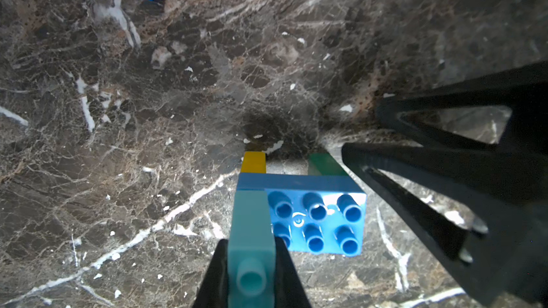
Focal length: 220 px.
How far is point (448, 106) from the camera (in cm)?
11.7
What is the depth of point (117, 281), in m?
0.195
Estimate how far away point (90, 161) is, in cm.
17.7
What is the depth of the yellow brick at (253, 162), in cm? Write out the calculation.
Real size ≈ 1.6 cm
Endpoints: (242, 162), (266, 162)
Apparent size = 266 - 242 = 24 px
Depth = focal length · real size / apparent size = 220 · 1.6 / 24 = 14.7 cm
